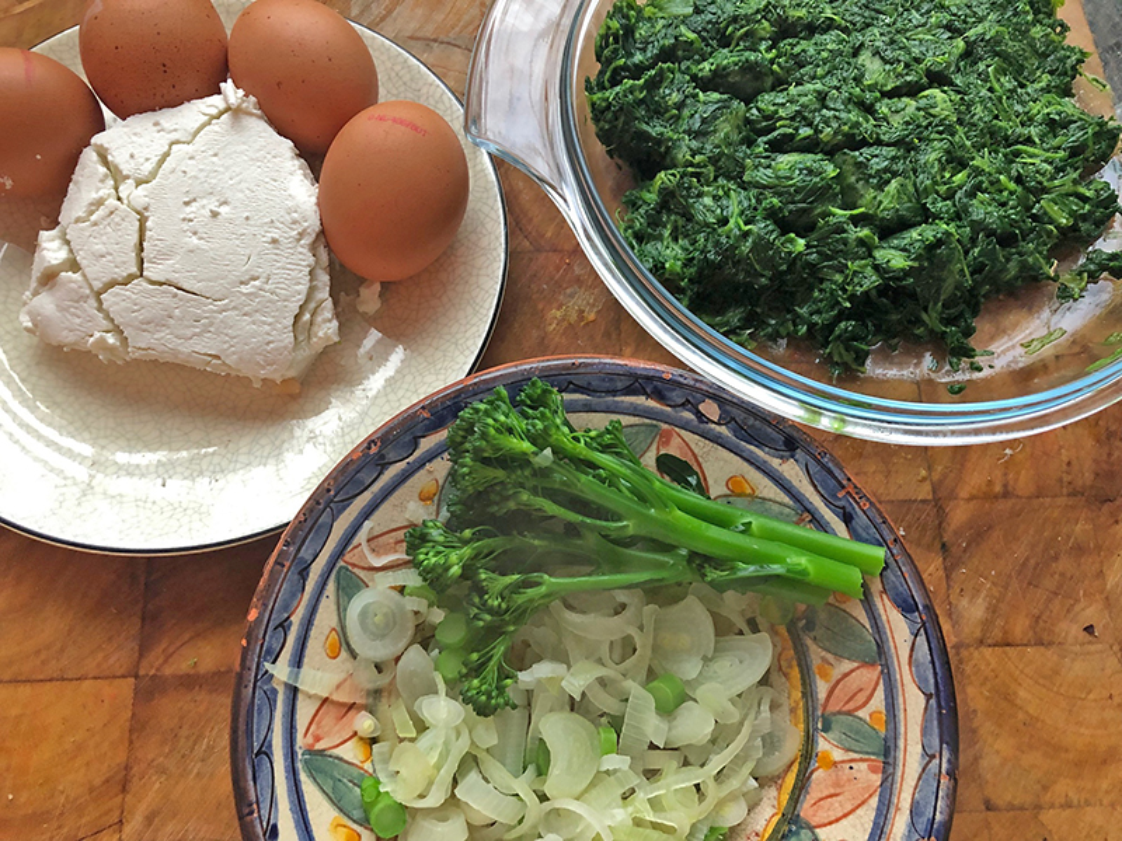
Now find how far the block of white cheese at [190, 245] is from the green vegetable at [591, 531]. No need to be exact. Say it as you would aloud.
six inches
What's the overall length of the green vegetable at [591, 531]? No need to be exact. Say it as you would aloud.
five inches
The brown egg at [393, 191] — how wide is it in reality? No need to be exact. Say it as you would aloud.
two inches
